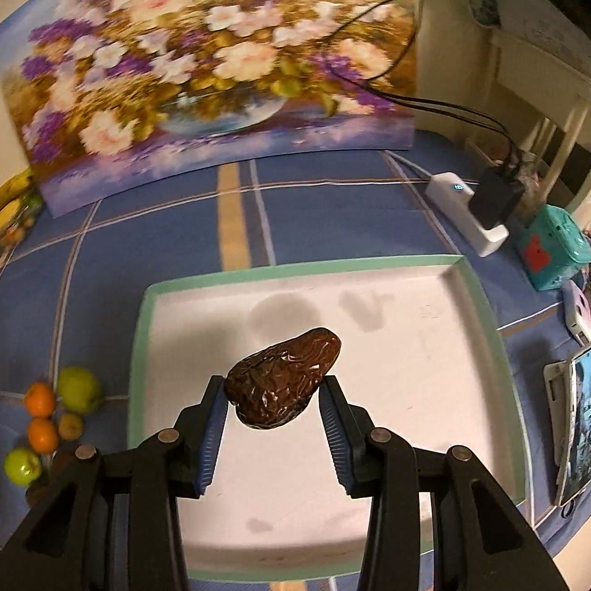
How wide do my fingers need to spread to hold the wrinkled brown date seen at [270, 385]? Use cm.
2.9 centimetres
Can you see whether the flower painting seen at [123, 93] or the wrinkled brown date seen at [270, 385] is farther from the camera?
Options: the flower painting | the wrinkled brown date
the flower painting
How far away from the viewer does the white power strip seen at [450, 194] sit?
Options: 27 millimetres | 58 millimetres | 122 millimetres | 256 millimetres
256 millimetres
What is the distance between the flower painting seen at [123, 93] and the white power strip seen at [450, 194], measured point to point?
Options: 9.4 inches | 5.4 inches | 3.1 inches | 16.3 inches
16.3 inches
